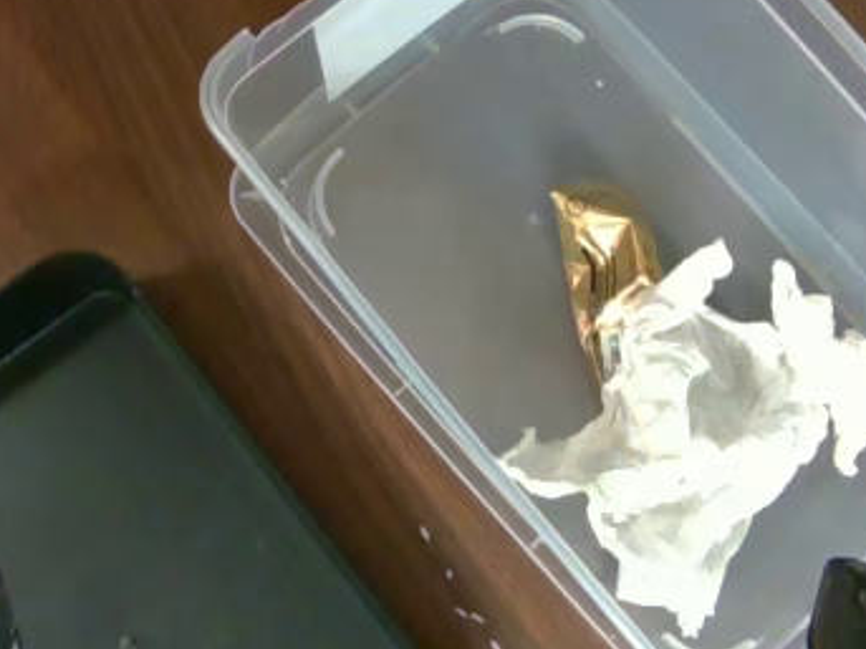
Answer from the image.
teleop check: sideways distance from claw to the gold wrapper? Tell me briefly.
0.075 m right to line up with the gold wrapper.
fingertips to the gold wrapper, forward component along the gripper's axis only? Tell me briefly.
0.240 m or so.
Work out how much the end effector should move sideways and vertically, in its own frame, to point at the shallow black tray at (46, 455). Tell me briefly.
Move the gripper 0.154 m left and 0.127 m down.
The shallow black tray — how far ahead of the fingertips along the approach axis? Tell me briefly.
0.205 m in the pointing direction.
